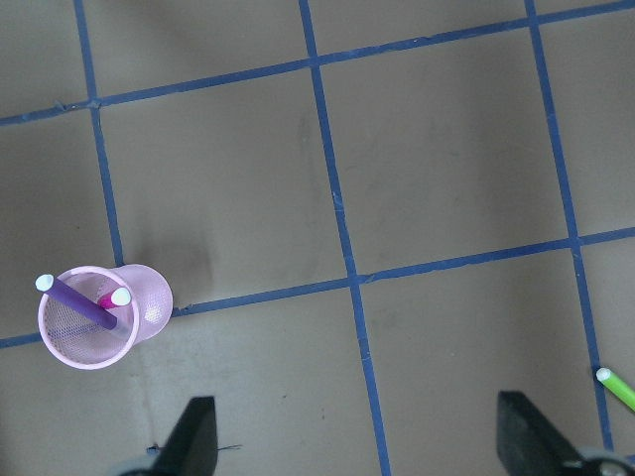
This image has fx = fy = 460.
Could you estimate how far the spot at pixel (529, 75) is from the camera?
It's roughly 48.9cm from the lens.

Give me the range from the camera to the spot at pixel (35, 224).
It's roughly 50.4cm from the lens.

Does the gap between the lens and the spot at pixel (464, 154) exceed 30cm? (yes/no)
Yes.

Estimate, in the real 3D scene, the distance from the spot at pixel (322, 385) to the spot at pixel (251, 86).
I'd say 33.0cm.

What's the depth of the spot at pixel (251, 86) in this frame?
Somewhere near 49.7cm.

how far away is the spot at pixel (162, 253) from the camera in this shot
Approximately 50.0cm.

